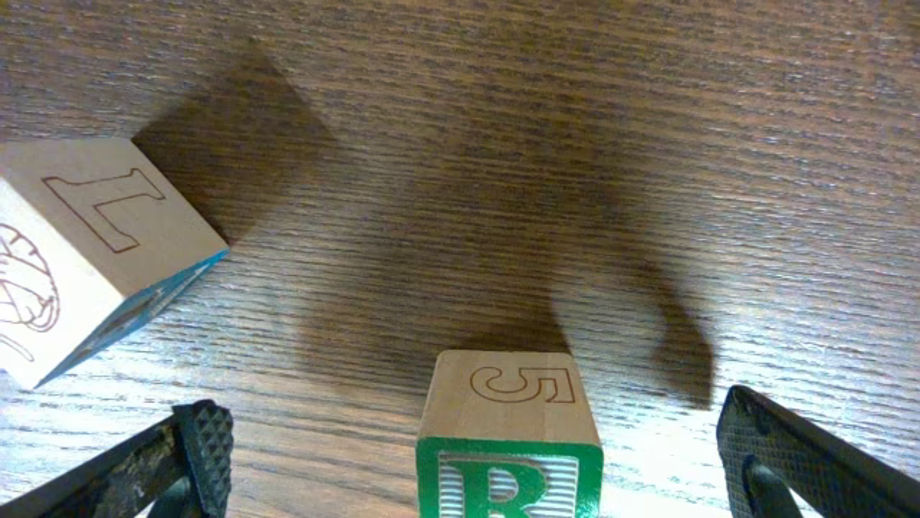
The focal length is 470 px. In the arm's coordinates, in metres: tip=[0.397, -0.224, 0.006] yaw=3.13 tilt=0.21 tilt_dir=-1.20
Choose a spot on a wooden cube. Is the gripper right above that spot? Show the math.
Wooden cube: at (509, 453)
Spot straight below the gripper: (456, 424)
Error right in the image ≈ 0.010 m
Error up in the image ≈ 0.007 m, ignoring height (the point only appears below the landing spot because of the viewpoint)
Image right, in the arm's axes = (cos(yaw), sin(yaw)) = (cos(3.13), sin(3.13)) = (-1.000, 0.012)
Image up, in the arm's axes = (-sin(yaw), cos(yaw)) = (-0.012, -1.000)
Move = error right * image right + error up * image up = 0.010 * (-1.000, 0.012) + 0.007 * (-0.012, -1.000) = (-0.010, -0.007) m
Target = tip + move = (0.397, -0.224) + (-0.010, -0.007) = (0.387, -0.231) m
Distance to move = sqrt((-0.010)^2 + (-0.007)^2) = 0.012 m
Lined up (within 0.02 m)? 0.012 < 0.02, so yes
